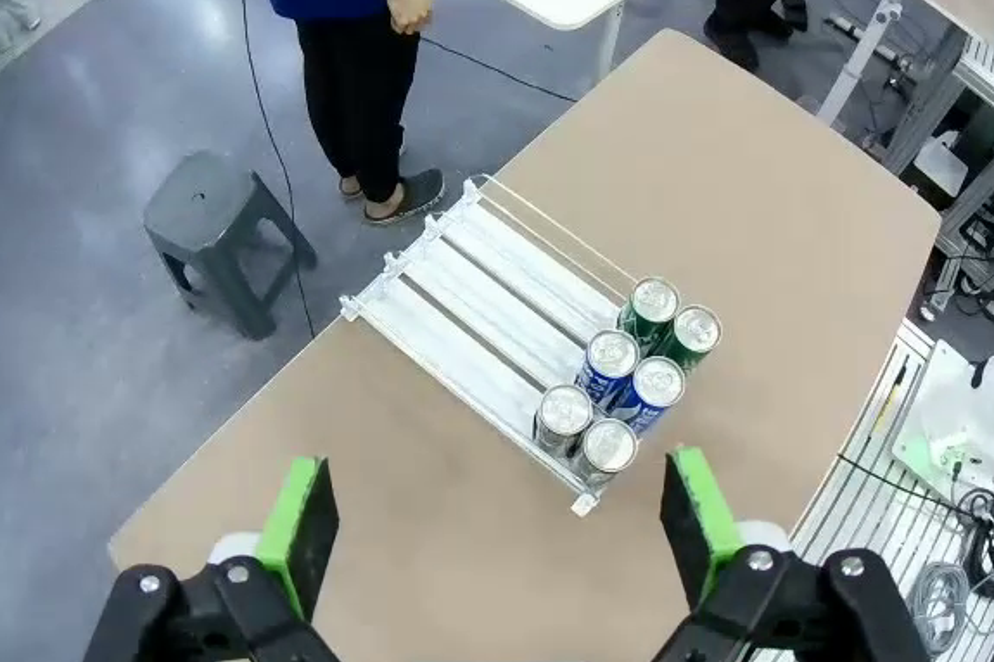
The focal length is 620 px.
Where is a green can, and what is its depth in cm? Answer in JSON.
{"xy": [649, 310], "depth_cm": 61.9}
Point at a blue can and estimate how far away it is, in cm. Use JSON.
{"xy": [611, 360], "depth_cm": 59.2}
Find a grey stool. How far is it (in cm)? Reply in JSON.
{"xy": [208, 210], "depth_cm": 137.1}
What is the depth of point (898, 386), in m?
0.872
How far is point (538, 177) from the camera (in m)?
0.859
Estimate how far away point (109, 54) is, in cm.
223.9
